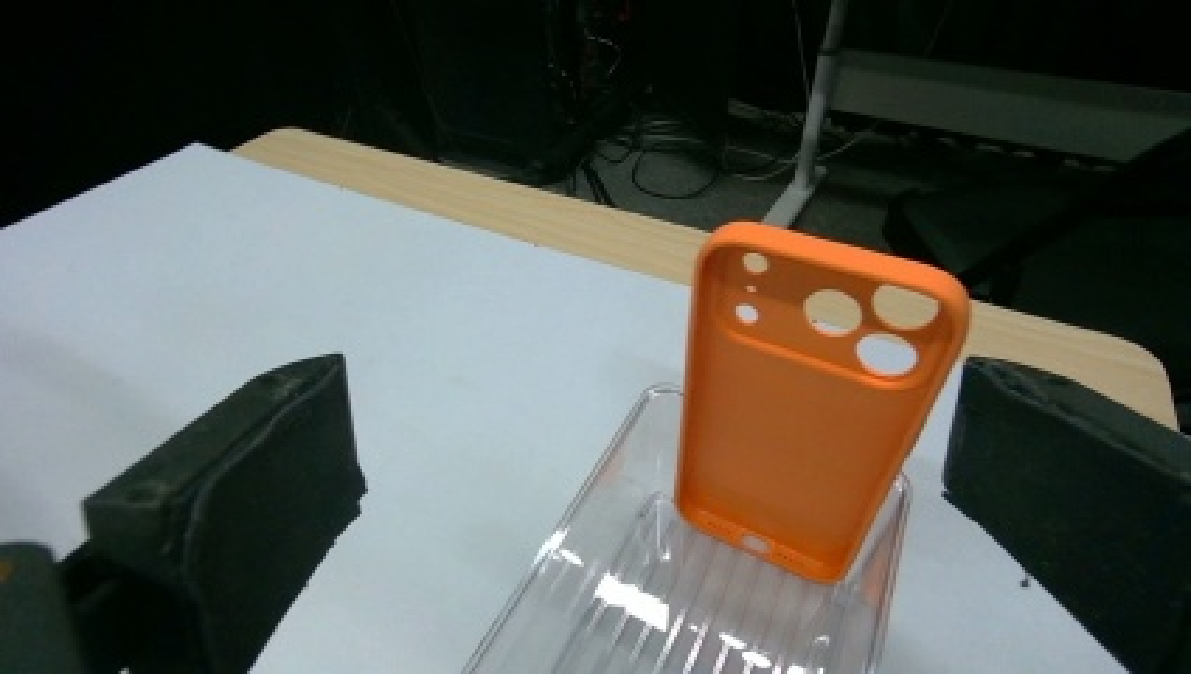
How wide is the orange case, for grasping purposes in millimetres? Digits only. 76
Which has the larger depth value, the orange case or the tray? tray
